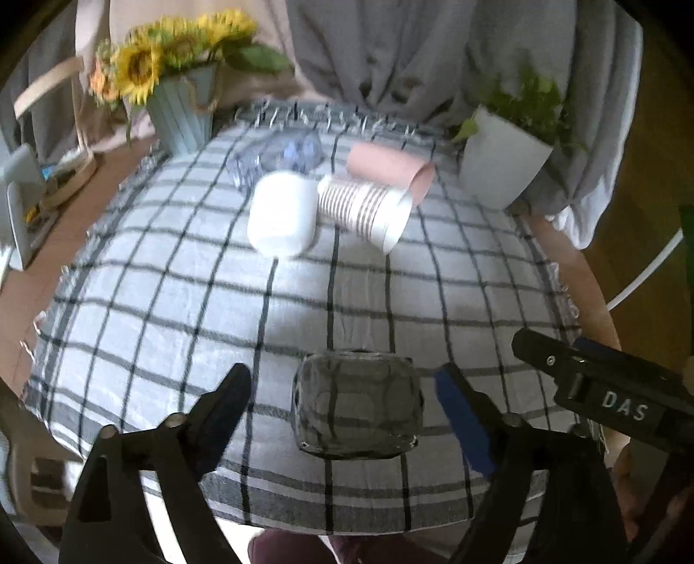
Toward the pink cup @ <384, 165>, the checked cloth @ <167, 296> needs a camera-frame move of 22.2 centimeters right, 16.2 centimeters up and 8.0 centimeters forward.
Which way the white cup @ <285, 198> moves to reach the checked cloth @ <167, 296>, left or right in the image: left.
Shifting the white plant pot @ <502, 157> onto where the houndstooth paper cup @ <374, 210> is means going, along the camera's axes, 20.5 centimeters left, 12.3 centimeters down and 6.3 centimeters back.
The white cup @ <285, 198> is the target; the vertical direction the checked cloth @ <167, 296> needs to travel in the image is up.
